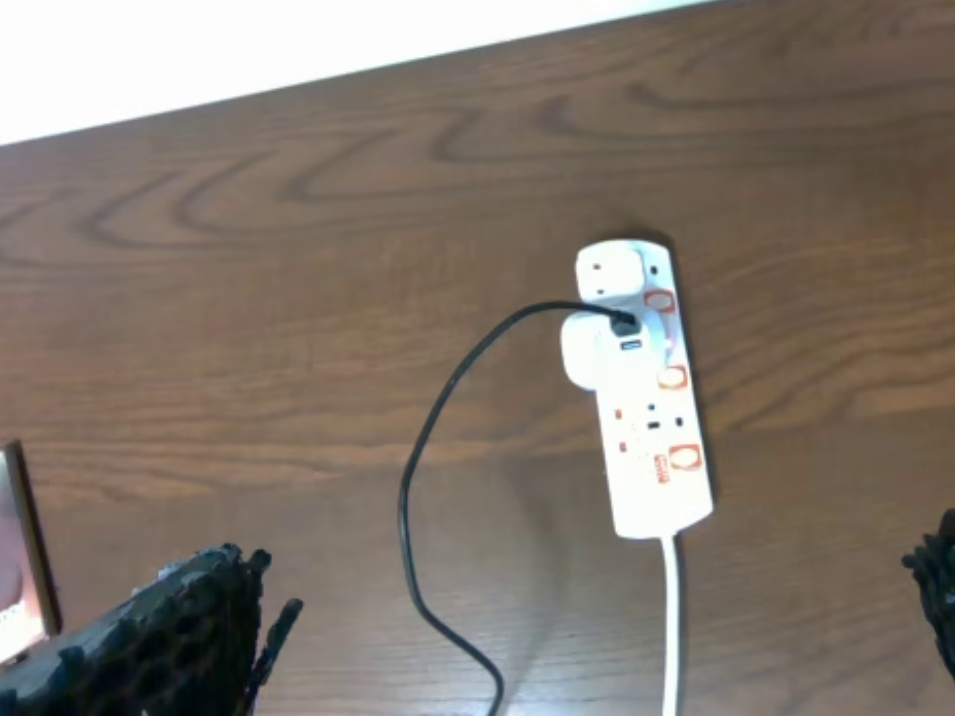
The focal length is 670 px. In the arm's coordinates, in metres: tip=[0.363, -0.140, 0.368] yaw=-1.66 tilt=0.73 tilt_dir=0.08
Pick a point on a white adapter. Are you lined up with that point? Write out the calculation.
White adapter: at (624, 365)
Going straight down, the gripper lands at: (654, 550)
Gap right in the image ≈ -0.014 m
Gap up in the image ≈ 0.115 m
Image right, in the arm's axes = (cos(yaw), sin(yaw)) = (cos(-1.66), sin(-1.66)) = (-0.089, -0.996)
Image up, in the arm's axes = (-sin(yaw), cos(yaw)) = (0.996, -0.089)
Move = gap right × image right + gap up × image up = -0.014 × (-0.089, -0.996) + 0.115 × (0.996, -0.089) = (0.116, 0.004) m
New position = tip + move = (0.363, -0.140) + (0.116, 0.004) = (0.479, -0.136) m
Length of the move = √(0.116² + 0.004²) = 0.116 m
Lined up (within 0.02 m)? 0.116 ≥ 0.02, so no
